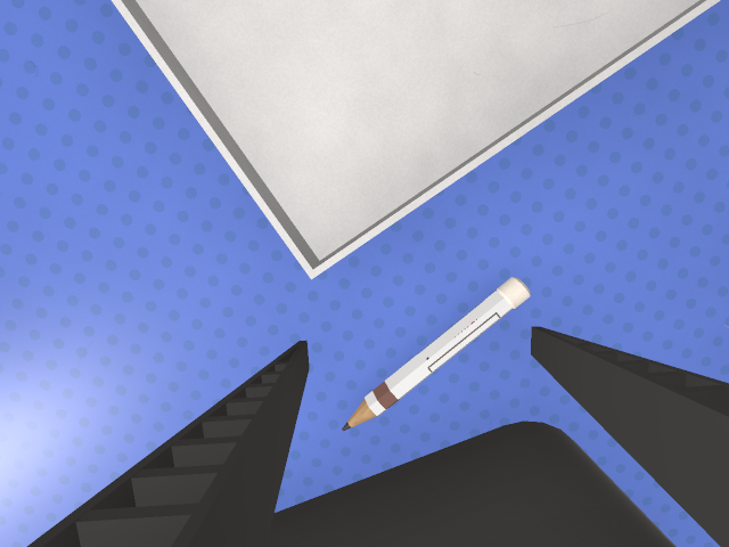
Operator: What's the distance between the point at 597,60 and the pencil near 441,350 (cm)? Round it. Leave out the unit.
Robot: 12
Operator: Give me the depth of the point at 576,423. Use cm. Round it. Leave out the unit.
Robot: 16
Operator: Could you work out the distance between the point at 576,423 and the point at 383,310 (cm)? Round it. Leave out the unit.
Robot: 9
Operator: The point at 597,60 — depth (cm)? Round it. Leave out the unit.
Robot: 13
